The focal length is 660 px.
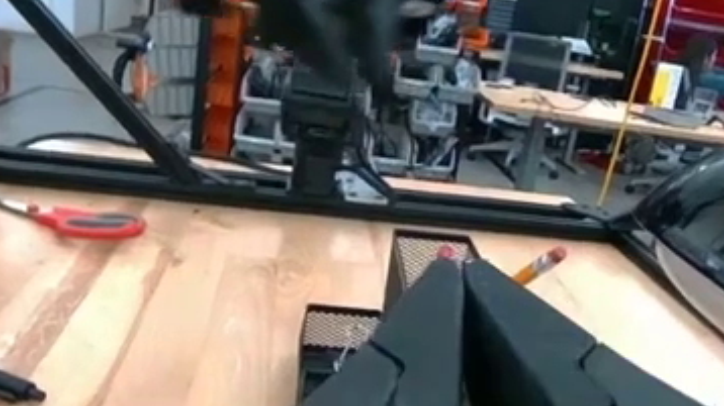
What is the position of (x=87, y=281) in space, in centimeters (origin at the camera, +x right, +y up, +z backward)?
(-21.3, -6.1, -52.3)

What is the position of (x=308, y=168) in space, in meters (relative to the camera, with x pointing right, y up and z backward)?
(-0.058, 0.039, -0.734)

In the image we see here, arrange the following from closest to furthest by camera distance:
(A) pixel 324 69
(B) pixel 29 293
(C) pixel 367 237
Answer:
(A) pixel 324 69 < (B) pixel 29 293 < (C) pixel 367 237

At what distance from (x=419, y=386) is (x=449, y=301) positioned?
23 mm

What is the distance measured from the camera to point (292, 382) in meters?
0.437

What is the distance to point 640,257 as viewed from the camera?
726 millimetres

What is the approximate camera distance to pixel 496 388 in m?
0.080

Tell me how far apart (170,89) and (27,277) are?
2.303 metres

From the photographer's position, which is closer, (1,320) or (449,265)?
(449,265)

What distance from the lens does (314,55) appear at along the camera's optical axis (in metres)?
0.389

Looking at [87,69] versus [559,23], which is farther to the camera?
[559,23]

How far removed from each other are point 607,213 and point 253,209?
436 mm

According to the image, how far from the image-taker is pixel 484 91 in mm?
2515

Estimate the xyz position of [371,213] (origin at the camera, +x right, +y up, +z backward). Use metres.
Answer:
(0.011, -0.011, -0.740)

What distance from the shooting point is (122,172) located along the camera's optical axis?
0.721 m

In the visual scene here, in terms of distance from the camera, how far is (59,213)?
2.066 feet

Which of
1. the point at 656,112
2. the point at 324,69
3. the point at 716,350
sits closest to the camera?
the point at 324,69

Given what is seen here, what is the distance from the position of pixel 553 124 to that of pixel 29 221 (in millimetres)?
2147

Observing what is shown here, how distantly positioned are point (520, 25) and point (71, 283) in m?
3.853

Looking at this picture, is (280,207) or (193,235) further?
(280,207)

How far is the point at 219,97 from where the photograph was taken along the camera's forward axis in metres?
2.581

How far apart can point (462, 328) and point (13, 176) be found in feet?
2.357

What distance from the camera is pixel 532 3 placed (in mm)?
3966
